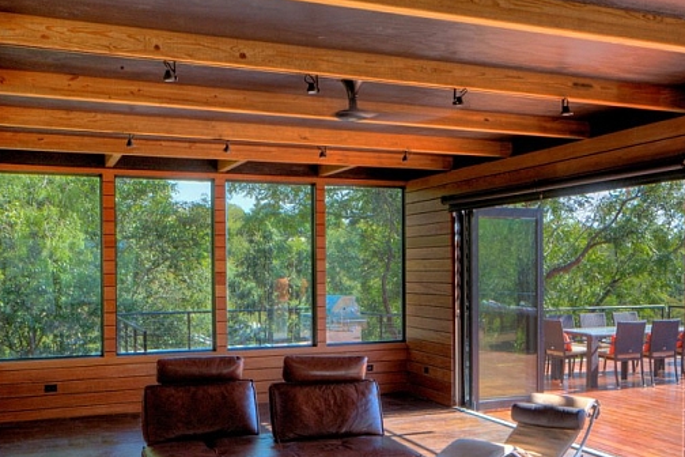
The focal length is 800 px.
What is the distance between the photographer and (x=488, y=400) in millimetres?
8239

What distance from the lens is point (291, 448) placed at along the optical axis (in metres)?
4.88

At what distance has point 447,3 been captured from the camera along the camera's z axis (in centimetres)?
339

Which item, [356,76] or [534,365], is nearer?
[356,76]

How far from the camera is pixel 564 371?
34.1 ft

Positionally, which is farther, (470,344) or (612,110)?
(470,344)

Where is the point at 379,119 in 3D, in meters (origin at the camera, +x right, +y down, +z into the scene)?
(0.30, -0.85, 6.33)

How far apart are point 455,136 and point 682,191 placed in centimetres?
725

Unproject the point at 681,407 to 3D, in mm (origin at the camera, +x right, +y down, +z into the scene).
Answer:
(3518, 1846, 7830)

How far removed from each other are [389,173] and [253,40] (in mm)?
5498

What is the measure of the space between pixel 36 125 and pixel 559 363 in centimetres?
620

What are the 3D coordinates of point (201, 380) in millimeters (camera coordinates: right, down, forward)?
(-928, 1013, 5351)

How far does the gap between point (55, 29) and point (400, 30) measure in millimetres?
1662

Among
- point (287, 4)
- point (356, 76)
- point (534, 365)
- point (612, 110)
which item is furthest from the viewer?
point (534, 365)

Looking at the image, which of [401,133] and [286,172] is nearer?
[401,133]

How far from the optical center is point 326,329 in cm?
942

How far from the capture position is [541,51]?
4.52 meters

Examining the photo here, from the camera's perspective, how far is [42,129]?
6.68 m

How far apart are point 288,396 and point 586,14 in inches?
119

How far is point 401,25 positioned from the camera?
4.09 metres

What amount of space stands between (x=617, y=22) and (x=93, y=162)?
6.31m

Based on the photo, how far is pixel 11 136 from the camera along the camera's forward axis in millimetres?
7079

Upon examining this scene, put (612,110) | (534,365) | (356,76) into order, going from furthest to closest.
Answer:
1. (534,365)
2. (612,110)
3. (356,76)
